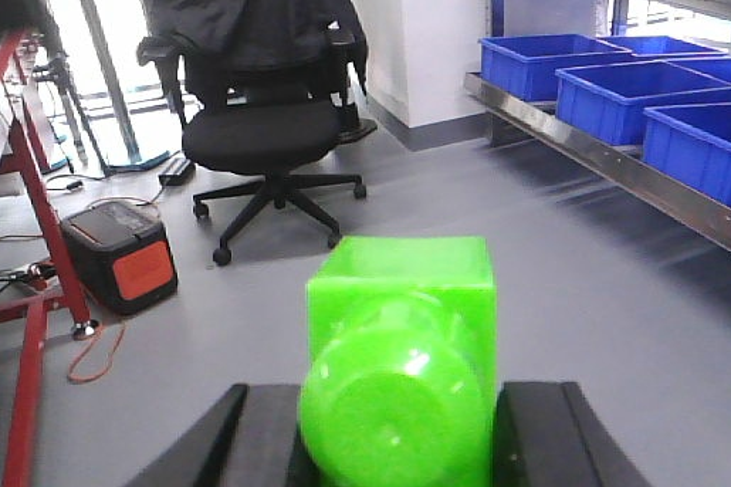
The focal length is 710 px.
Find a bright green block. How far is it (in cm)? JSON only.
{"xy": [398, 392], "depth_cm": 9.0}
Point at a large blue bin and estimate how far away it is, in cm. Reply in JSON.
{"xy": [602, 101], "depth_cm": 207.0}
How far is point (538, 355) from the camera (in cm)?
182.1
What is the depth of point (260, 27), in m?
2.341
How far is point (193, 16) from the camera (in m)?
2.266
